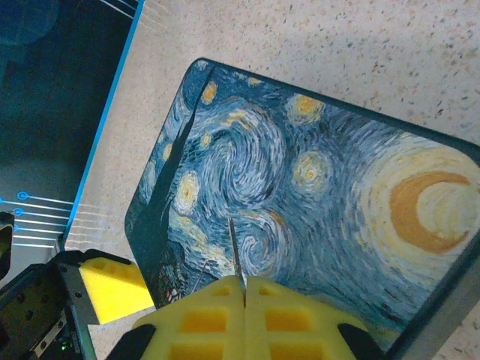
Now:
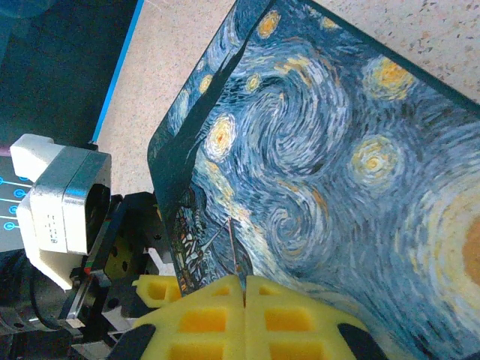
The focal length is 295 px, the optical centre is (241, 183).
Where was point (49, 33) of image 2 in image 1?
[45, 58]
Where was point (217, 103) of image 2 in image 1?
[180, 164]
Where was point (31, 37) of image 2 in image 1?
[27, 63]
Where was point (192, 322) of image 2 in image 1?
on the gripper
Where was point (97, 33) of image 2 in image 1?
[91, 56]
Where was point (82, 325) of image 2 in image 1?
out of view
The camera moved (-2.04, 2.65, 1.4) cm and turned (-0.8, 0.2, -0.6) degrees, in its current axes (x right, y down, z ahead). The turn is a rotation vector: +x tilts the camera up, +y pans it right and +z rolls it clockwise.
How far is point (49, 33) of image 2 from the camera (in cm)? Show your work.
Same point in image 1: (45, 58)
Lens distortion: small
Corrected for the turn = (45, 58) rotated by (0.8, -0.2, 0.6) degrees = (44, 51)
Shift in y = 51 - 33 = 18 px
Pixels from centre = 51 - 183 = -132 px
Depth = (focal length * move down - pixels from centre * move ahead) / shift = (295 * 2.65 - (-132) * 1.4) / 18 = (781.75 - (-184.8)) / 18 = 966.55 / 18 = 53.7 cm
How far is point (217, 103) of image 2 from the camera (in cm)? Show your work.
Same point in image 1: (180, 164)
Lens distortion: small
Corrected for the turn = (180, 164) rotated by (0.8, -0.2, 0.6) degrees = (179, 159)
Shift in y = 159 - 103 = 56 px
Pixels from centre = 159 - 183 = -24 px
Depth = (focal length * move down - pixels from centre * move ahead) / shift = (295 * 2.65 - (-24) * 1.4) / 56 = (781.75 - (-33.6)) / 56 = 815.35 / 56 = 14.6 cm
